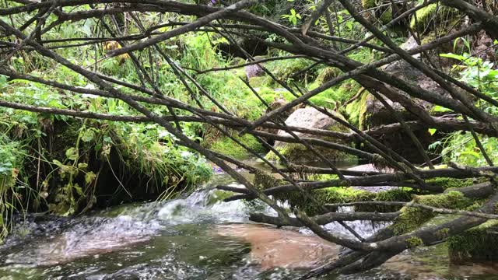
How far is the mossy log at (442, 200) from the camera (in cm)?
152.3
